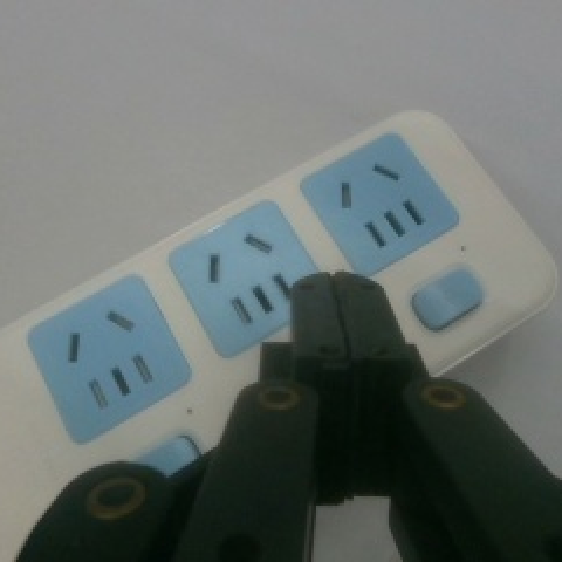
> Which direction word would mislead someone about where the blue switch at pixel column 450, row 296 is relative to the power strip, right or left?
Left.
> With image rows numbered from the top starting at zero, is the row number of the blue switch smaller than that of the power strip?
Yes.
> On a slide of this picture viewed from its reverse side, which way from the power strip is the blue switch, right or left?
Left.
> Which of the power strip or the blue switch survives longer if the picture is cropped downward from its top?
The power strip.
